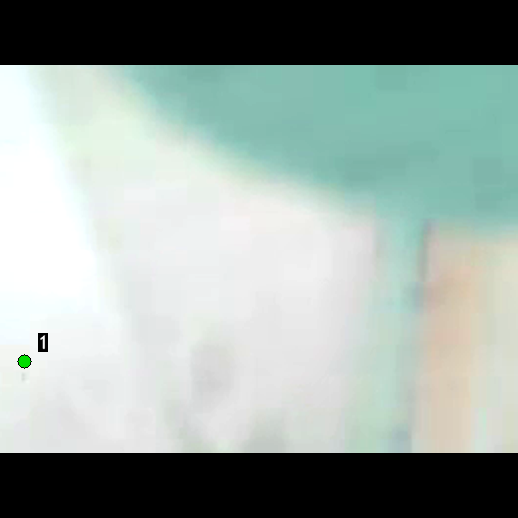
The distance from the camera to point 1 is 26.9 cm.
